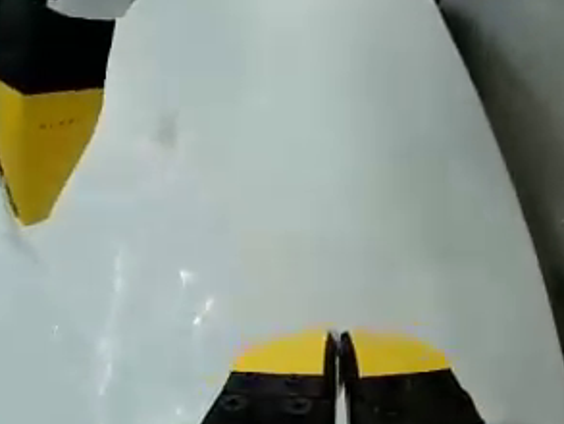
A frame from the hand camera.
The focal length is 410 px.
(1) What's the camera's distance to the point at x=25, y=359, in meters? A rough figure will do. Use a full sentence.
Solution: The point at x=25, y=359 appears at a camera distance of 0.30 m.
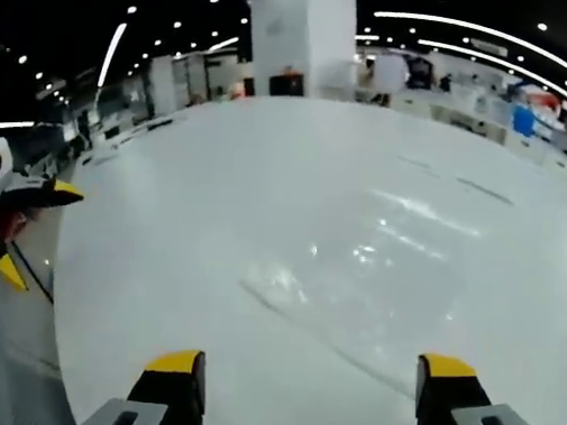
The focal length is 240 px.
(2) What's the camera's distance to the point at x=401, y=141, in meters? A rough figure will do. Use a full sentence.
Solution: The point at x=401, y=141 appears at a camera distance of 0.49 m.
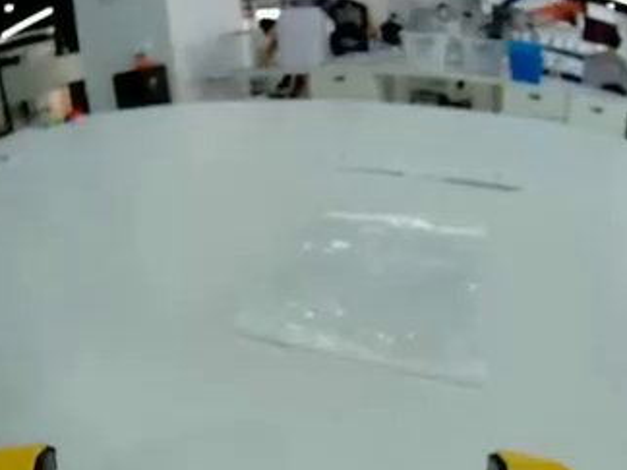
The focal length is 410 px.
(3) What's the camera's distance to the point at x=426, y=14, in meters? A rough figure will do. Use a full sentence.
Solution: The point at x=426, y=14 appears at a camera distance of 4.50 m.
